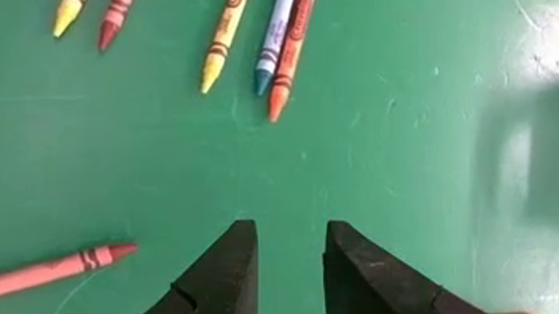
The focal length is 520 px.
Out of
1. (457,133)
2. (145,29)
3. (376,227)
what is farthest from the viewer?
(457,133)

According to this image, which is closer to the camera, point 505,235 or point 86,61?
point 86,61

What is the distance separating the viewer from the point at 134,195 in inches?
9.01

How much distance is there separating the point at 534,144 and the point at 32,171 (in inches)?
11.34

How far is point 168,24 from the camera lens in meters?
0.247

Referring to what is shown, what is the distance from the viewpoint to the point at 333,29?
28.3 centimetres

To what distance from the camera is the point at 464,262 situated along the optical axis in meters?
0.296

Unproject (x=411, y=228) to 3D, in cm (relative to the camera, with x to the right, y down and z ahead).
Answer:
(7.1, 3.9, 28.5)

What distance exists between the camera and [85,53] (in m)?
0.229

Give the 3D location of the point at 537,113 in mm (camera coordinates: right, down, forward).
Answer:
(163, -27, 335)

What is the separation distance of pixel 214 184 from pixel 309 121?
61mm

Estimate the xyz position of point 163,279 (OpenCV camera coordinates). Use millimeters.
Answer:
(-52, 55, 228)

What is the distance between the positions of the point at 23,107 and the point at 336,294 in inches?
6.92

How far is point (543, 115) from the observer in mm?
338

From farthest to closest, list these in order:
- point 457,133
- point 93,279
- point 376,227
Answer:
point 457,133 → point 376,227 → point 93,279

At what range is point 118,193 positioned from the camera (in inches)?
8.90

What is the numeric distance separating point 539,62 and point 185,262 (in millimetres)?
260

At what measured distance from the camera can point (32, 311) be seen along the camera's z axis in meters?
0.206

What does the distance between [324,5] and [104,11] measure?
0.116 meters

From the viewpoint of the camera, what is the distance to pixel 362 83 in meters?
0.286

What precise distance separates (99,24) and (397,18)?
6.53 inches

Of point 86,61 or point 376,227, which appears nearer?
point 86,61

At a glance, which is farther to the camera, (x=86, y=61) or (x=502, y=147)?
(x=502, y=147)
